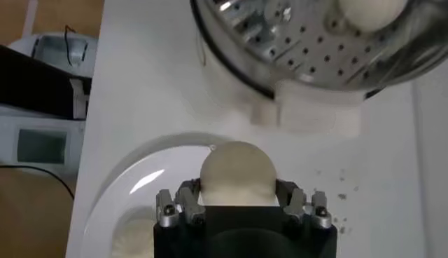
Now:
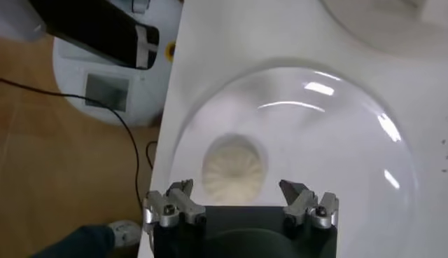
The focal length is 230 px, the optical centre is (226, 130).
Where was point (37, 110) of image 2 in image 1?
out of view
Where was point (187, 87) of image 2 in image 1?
[97, 166]
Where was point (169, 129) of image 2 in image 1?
[82, 207]
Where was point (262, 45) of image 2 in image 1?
[163, 123]
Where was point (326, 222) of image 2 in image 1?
on the gripper
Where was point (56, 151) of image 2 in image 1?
out of view
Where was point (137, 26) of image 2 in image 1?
[71, 80]
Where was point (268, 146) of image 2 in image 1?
hidden
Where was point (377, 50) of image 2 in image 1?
[258, 120]
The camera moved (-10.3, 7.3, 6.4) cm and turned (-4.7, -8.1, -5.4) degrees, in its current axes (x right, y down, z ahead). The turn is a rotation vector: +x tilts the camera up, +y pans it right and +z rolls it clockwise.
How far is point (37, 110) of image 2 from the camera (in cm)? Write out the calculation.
Match in image 1: out of view, so can't triangulate
Depth ≈ 117.5 cm
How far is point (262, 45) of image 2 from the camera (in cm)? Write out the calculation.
Match in image 1: (163, 123)
Lens distortion: small
Without the rotation = (163, 123) rotated by (4.7, 8.1, 5.4) degrees = (198, 100)
Disparity in x = 198 - 262 = -64 px
Pixels from centre = 198 - 226 = -28 px
Depth = (focal length · move right - pixels from centre · move ahead) / disparity = (230 · (-10.3) - (-28) · 6.4) / (-64) = (-2369 - (-179.2)) / (-64) = -2189.8 / (-64) = 34.2 cm
